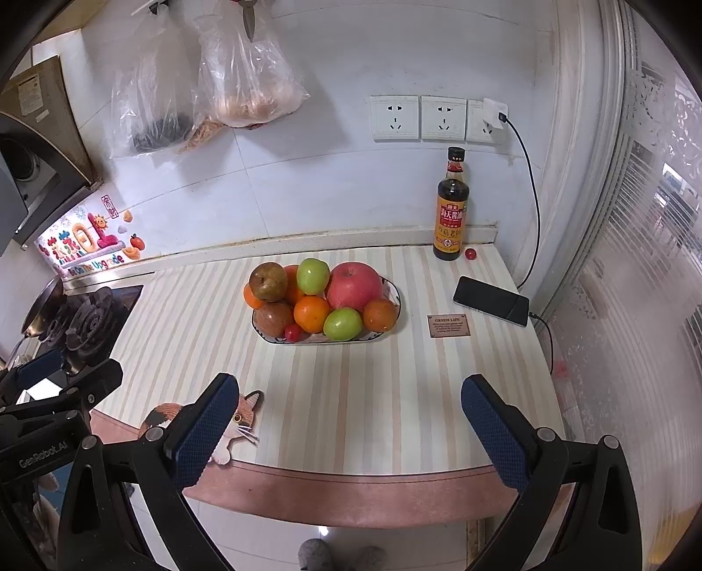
**Please tell me the depth of the bottle at (x=451, y=207) as seen from the camera. Measure in cm.**
46.4 centimetres.

**From where this photo was taken, how far away is the fruits at (x=322, y=303)? Measure in cm.**
44.6 centimetres.

**I want to know how far the bowl at (x=395, y=292) is from the camera. Measure in cm.**
48.4 centimetres.

**I want the one farther from the camera, the spot at (x=464, y=272) or the spot at (x=380, y=294).**
The spot at (x=464, y=272).

**Which one is deeper in the image, the spot at (x=395, y=440) or the spot at (x=377, y=328)?**
The spot at (x=377, y=328).

**What's the depth to the spot at (x=511, y=280)? Measure in cm.**
50.5 centimetres.

**What depth does the camera see the spot at (x=428, y=132) at? Measure in cm.**
41.3 centimetres.

